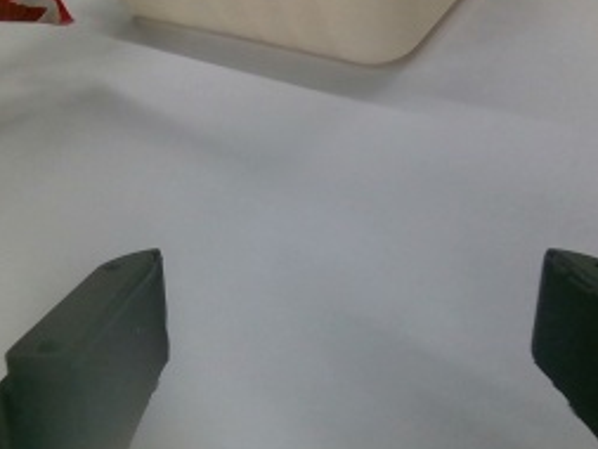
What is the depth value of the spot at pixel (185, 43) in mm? 307mm
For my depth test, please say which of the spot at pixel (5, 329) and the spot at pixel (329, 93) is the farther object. the spot at pixel (329, 93)
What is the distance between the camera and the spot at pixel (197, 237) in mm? 207mm
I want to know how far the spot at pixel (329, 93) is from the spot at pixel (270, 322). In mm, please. 121mm
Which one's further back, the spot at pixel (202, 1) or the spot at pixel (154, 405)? the spot at pixel (202, 1)
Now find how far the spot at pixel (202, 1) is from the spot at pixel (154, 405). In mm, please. 210mm
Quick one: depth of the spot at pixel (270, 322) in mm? 174mm
